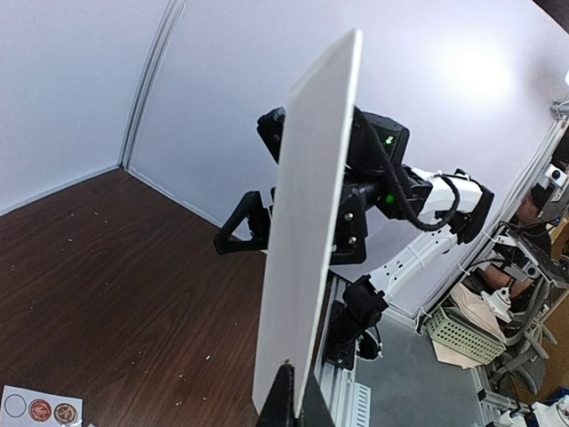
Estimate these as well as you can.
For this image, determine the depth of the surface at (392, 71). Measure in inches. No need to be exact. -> 24 in, roughly.
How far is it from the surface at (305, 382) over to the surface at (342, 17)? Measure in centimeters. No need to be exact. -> About 73 cm, straight-line.
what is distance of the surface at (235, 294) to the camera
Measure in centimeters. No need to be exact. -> Its depth is about 60 cm.
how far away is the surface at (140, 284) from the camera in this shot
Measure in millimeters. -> 501 mm from the camera.
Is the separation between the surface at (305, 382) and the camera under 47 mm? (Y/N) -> N
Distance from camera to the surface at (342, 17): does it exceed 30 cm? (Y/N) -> Y
